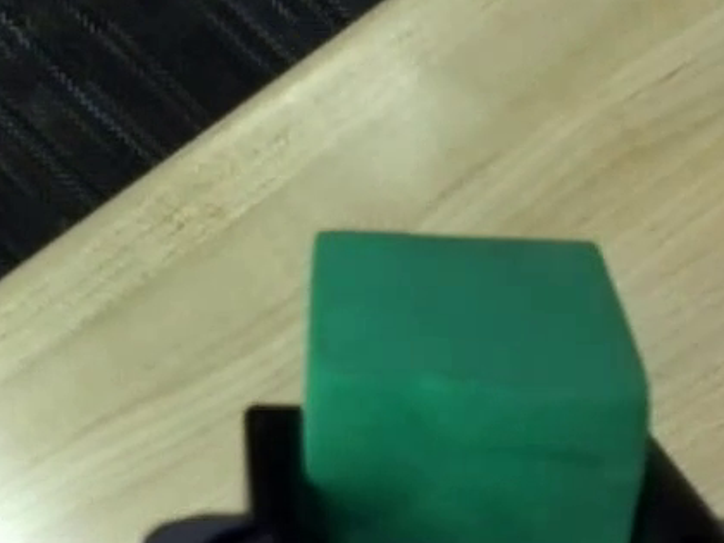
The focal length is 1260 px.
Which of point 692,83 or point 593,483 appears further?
point 692,83

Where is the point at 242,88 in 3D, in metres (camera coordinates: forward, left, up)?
(1.344, 0.129, 0.192)

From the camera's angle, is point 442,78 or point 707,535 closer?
point 707,535

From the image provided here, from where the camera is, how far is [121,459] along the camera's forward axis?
38.5 cm

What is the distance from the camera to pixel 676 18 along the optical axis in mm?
353

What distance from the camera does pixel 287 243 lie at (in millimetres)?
370

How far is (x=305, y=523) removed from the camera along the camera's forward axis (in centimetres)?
13.6

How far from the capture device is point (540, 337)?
154 millimetres

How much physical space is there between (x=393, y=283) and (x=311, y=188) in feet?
0.673

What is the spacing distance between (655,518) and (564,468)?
1.2 cm

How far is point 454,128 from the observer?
362 mm

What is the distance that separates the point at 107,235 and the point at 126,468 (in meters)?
0.073

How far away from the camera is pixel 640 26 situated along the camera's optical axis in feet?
1.160

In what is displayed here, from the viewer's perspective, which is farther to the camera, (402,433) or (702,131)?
(702,131)

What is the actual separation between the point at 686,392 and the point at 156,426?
0.155 m

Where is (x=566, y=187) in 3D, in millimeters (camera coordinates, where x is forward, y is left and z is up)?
(361, -56, 23)

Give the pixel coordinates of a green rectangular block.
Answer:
(474, 476)

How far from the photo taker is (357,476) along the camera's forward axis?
14.6 centimetres
